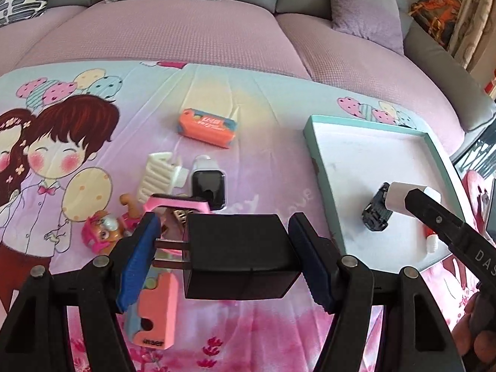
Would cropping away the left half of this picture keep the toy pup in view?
No

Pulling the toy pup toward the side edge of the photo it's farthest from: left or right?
Right

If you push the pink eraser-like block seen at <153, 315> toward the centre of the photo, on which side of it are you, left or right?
Left

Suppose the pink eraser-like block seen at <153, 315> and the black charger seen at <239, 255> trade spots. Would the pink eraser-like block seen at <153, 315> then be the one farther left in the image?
No

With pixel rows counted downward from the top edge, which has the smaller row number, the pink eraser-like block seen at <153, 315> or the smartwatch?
The smartwatch

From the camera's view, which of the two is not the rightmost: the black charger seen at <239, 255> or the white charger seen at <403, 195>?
The black charger

